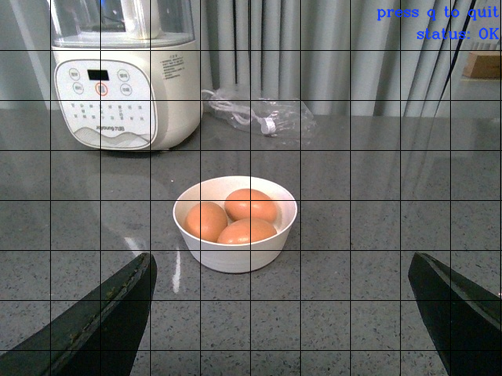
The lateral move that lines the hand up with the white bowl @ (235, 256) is 2.2 centimeters to the left.
